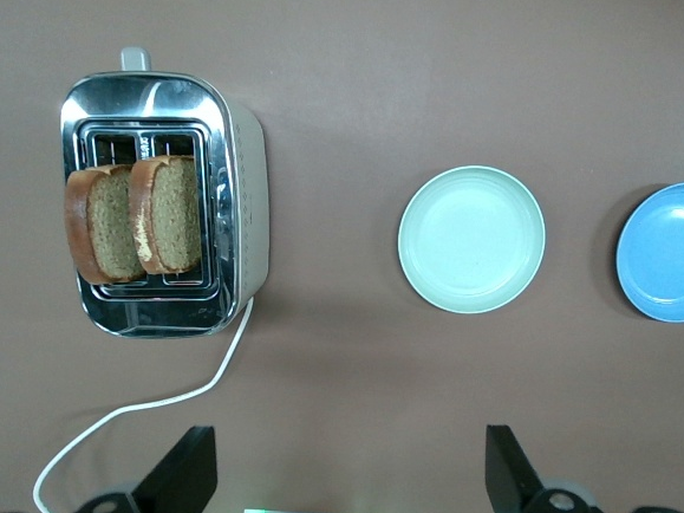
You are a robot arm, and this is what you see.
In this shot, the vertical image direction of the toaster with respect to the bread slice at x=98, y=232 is up.
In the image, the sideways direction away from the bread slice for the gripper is right.
